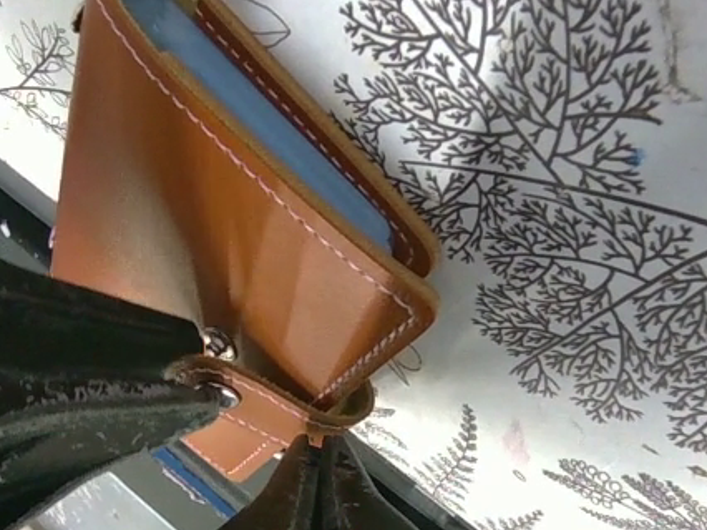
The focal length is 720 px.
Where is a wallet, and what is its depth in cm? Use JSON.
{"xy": [233, 220], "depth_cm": 12.1}
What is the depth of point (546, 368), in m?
0.122
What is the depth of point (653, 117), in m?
0.086
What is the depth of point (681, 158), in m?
0.087
